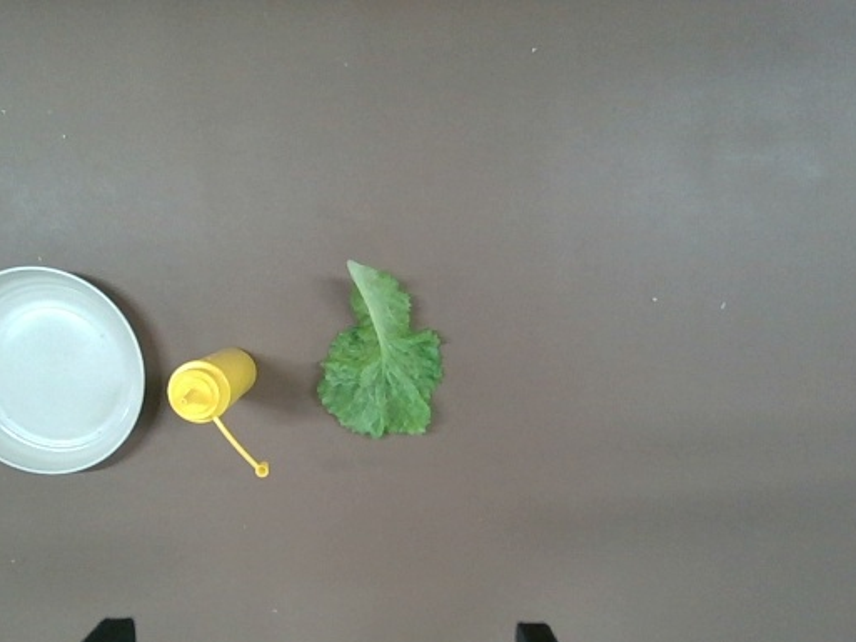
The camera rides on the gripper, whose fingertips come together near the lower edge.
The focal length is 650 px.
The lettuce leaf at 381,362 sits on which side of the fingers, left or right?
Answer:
right
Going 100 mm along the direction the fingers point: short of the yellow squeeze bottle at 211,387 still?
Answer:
yes
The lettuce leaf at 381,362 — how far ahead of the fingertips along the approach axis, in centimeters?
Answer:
44.5 cm
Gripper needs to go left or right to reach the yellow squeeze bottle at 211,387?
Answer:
left
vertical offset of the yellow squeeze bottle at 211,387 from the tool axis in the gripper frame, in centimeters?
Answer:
up 3.4 cm
